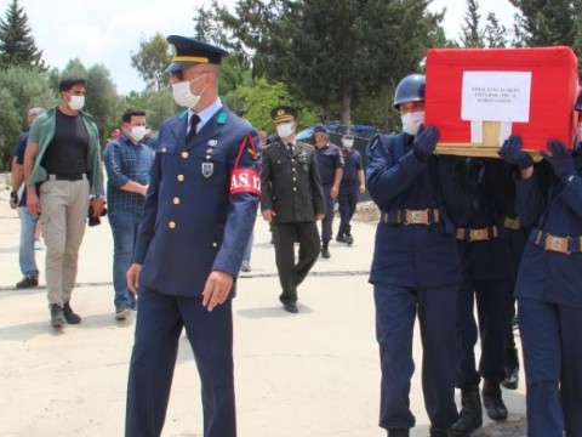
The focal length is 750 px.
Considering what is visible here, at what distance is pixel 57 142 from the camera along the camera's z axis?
6997 mm

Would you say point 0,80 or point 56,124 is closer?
point 56,124

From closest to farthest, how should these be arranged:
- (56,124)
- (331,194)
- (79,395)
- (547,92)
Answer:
1. (547,92)
2. (79,395)
3. (56,124)
4. (331,194)

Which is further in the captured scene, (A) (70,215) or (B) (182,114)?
(A) (70,215)

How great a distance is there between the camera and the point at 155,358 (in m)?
3.70

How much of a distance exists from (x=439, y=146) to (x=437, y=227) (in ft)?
1.91

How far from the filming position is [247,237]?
11.7ft

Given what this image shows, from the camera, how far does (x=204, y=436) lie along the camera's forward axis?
3.72 m

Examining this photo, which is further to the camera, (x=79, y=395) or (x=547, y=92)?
(x=79, y=395)

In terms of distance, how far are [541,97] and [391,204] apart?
1093 mm

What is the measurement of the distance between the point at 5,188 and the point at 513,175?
75.1 feet

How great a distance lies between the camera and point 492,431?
4672 millimetres

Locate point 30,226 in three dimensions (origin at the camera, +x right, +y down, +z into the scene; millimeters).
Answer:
(-3121, 95, 9075)

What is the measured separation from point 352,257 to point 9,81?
38.6m

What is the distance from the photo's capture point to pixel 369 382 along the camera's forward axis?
5.49 meters

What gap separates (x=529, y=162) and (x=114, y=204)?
4.61 meters

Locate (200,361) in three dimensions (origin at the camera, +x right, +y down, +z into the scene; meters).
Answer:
(-0.44, 0.70, 3.70)

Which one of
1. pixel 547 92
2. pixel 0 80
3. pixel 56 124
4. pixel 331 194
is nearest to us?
pixel 547 92

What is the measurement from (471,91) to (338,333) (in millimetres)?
3470

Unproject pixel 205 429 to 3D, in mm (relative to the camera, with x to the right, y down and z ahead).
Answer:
(-422, 1039, 3720)

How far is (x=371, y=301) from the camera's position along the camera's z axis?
8307mm

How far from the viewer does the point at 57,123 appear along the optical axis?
23.0 ft

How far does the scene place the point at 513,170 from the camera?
4320 mm
